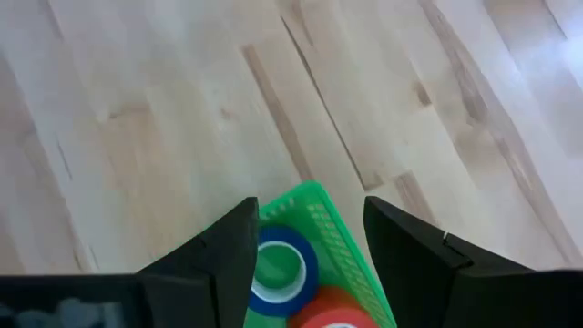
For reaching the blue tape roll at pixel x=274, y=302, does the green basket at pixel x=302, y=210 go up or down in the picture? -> down
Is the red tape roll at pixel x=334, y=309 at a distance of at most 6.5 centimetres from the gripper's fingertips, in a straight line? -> no
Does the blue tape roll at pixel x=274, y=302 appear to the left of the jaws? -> yes
